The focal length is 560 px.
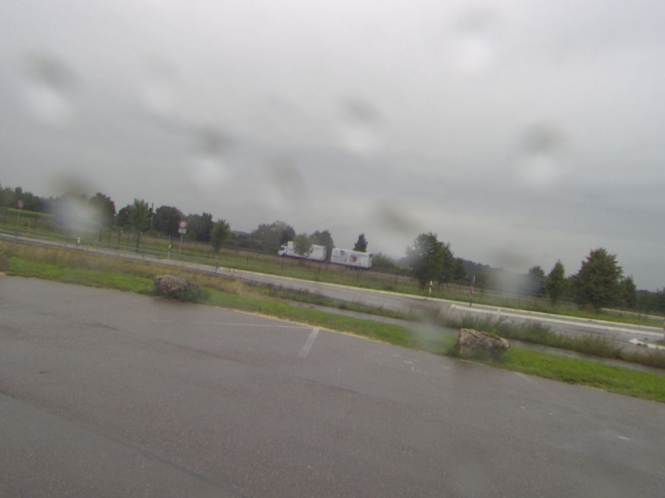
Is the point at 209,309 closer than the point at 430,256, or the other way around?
the point at 209,309

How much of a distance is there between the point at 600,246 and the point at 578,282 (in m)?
3.52

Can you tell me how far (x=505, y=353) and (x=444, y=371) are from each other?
216 centimetres

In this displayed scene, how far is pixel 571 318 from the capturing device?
35.3 meters

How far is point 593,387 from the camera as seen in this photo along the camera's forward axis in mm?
8630

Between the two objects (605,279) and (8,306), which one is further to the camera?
(605,279)

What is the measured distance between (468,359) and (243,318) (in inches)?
167

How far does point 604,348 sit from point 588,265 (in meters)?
31.9

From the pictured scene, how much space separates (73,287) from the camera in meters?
12.1

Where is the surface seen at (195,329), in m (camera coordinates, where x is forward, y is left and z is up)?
(8.99, 2.23, -1.27)

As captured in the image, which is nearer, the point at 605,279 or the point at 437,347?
the point at 437,347

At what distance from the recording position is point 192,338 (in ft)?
26.9

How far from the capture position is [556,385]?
8326 millimetres

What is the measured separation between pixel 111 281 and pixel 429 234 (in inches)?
1375

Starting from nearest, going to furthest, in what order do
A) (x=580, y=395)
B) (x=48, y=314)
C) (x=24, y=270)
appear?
(x=580, y=395), (x=48, y=314), (x=24, y=270)

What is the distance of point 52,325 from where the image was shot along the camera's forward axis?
25.4 feet

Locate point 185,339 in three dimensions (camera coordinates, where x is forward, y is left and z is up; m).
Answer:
(8.08, 2.15, -1.27)

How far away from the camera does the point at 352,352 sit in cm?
873

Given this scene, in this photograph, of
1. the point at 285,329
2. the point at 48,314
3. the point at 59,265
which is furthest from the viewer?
the point at 59,265

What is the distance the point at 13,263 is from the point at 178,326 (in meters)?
8.10

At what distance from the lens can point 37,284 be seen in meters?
11.8

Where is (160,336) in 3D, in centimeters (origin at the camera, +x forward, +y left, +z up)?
(801, 250, -123)

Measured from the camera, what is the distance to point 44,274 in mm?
13249
